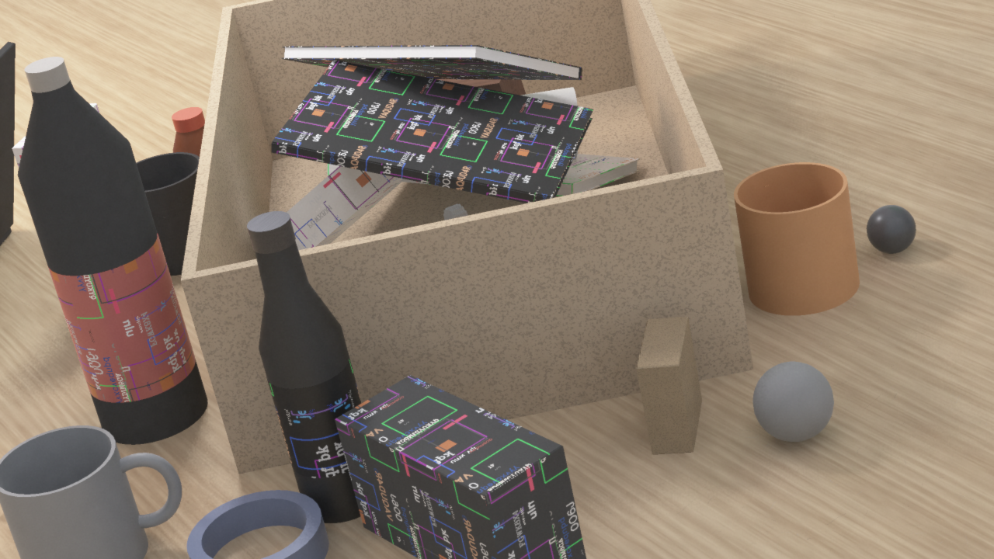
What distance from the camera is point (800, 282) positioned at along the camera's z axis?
1.556 meters

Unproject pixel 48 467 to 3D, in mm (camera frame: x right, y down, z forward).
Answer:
(-329, 138, 1464)

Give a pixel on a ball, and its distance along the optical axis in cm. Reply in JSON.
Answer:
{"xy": [891, 229], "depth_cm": 160.6}

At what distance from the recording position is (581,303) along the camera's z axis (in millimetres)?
1476

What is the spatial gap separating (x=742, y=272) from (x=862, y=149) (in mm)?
236

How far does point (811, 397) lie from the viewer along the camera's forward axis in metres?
1.383

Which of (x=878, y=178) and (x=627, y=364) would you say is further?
(x=878, y=178)

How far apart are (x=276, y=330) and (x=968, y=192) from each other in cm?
65.2

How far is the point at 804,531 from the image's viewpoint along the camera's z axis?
132.1 cm

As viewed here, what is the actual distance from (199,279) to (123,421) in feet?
0.641

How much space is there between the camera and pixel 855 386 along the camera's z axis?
146.5 centimetres

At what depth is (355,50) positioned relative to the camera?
1.733 m

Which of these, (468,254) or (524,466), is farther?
(468,254)

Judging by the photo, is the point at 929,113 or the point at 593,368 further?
the point at 929,113

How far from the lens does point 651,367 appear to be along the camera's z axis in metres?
1.400

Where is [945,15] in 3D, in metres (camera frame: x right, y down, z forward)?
(0.461, -0.271, 2.050)

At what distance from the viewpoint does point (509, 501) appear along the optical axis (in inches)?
50.29

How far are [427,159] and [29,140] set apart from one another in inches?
12.55
